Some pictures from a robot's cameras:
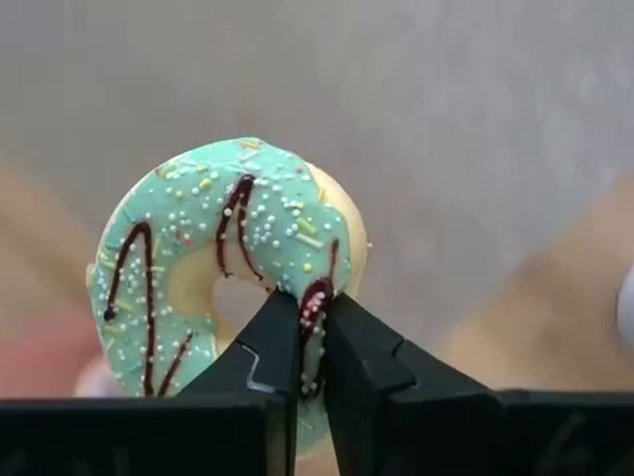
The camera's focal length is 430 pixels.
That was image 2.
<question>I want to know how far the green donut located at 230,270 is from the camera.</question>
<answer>Approximately 10.1 cm.</answer>
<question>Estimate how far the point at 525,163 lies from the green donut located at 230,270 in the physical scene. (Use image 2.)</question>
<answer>Approximately 18.5 cm.</answer>
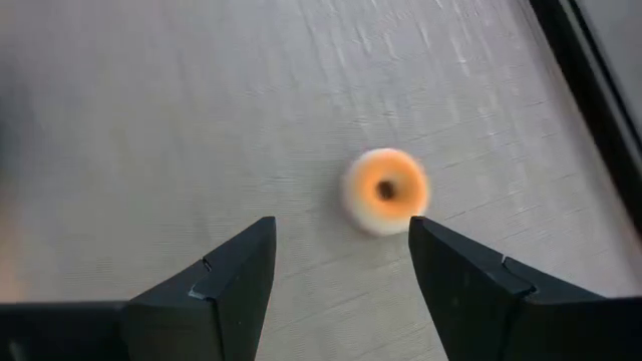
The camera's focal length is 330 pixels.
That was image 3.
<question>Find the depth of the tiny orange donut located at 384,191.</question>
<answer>Approximately 18.8 cm.</answer>
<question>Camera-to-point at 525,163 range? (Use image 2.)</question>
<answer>Approximately 22.8 cm.</answer>
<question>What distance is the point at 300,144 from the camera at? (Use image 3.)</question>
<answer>Approximately 19.7 cm.</answer>
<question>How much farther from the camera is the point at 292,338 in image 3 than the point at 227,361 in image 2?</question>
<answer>11.2 cm.</answer>
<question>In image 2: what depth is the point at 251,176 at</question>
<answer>Approximately 9.5 cm.</answer>
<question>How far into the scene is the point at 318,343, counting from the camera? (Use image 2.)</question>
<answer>Approximately 9.0 cm.</answer>
